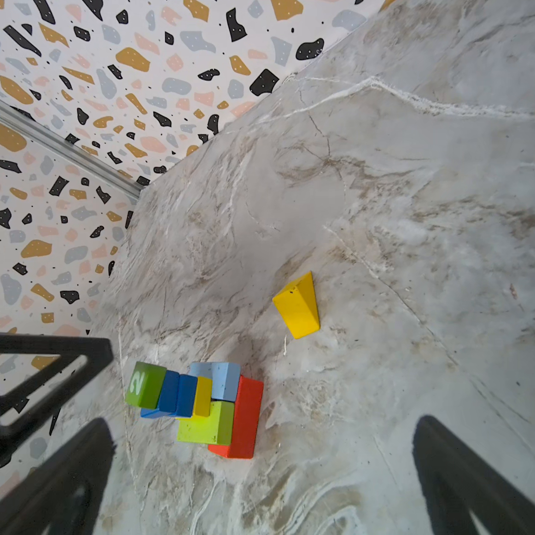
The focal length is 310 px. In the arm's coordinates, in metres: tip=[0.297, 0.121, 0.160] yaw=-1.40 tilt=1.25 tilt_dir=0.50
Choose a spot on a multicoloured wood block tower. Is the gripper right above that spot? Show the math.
Multicoloured wood block tower: at (212, 399)
Going straight down, the gripper lands at: (433, 466)
Offset right in the image ≈ -0.154 m
Offset up in the image ≈ 0.053 m
Image right, in the arm's axes = (cos(yaw), sin(yaw)) = (cos(-1.40), sin(-1.40)) = (0.170, -0.985)
Image up, in the arm's axes = (-sin(yaw), cos(yaw)) = (0.985, 0.170)
Move = offset right * image right + offset up * image up = -0.154 * (0.170, -0.985) + 0.053 * (0.985, 0.170) = (0.026, 0.161) m
Goal = tip + move = (0.297, 0.121) + (0.026, 0.161) = (0.323, 0.282) m
Distance to move = sqrt(0.026^2 + 0.161^2) = 0.163 m
Lined up (within 0.02 m)? 0.163 >= 0.02, so no
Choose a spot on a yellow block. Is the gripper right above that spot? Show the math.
Yellow block: at (295, 299)
Going straight down, the gripper lands at: (433, 466)
Offset right in the image ≈ -0.069 m
Offset up in the image ≈ 0.119 m
Image right, in the arm's axes = (cos(yaw), sin(yaw)) = (cos(-1.40), sin(-1.40)) = (0.170, -0.985)
Image up, in the arm's axes = (-sin(yaw), cos(yaw)) = (0.985, 0.170)
Move = offset right * image right + offset up * image up = -0.069 * (0.170, -0.985) + 0.119 * (0.985, 0.170) = (0.105, 0.088) m
Goal = tip + move = (0.297, 0.121) + (0.105, 0.088) = (0.402, 0.209) m
Distance to move = sqrt(0.105^2 + 0.088^2) = 0.137 m
Lined up (within 0.02 m)? 0.137 >= 0.02, so no
